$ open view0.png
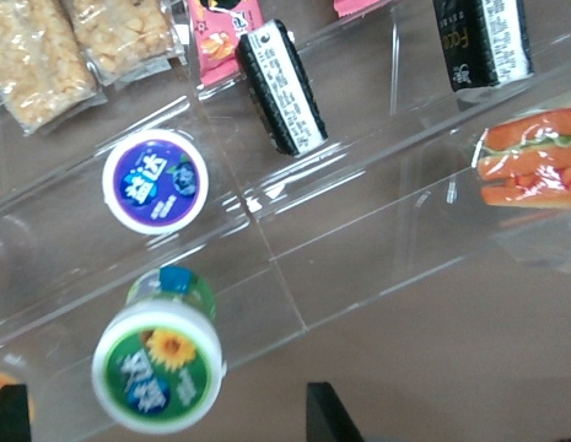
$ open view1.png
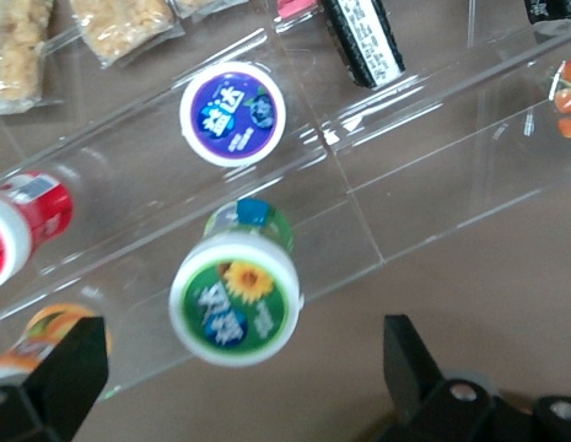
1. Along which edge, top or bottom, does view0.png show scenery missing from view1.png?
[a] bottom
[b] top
b
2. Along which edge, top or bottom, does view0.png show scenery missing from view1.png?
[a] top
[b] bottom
a
